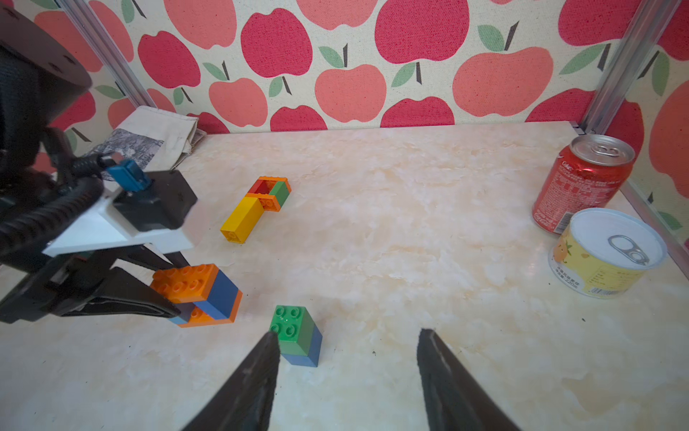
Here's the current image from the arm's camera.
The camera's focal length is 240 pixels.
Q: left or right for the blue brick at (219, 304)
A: Pretty sure it's left.
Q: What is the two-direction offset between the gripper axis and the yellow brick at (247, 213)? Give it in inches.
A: You'd move 7.0 in left and 4.3 in down.
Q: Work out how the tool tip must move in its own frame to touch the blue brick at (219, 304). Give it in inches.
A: It's 5.0 in left, 3.8 in down and 4.3 in forward.
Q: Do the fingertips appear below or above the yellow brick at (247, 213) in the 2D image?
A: The fingertips appear below the yellow brick at (247, 213) in the 2D image.
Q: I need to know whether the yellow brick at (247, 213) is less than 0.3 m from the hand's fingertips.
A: no
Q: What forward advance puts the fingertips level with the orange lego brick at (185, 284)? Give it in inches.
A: About 4.2 in along the axis.
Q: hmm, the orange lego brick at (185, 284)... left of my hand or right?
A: My answer: left.
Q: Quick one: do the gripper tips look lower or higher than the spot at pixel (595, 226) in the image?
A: In the image, the gripper tips appear lower than the spot at pixel (595, 226).
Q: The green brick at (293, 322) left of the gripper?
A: yes
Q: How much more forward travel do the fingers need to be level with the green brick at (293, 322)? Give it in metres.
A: About 0.103 m, forward only.
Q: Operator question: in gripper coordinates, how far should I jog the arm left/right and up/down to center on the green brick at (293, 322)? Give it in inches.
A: It's 2.1 in left and 4.4 in down.
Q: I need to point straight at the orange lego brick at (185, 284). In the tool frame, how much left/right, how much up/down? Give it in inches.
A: Move 5.9 in left and 2.8 in down.
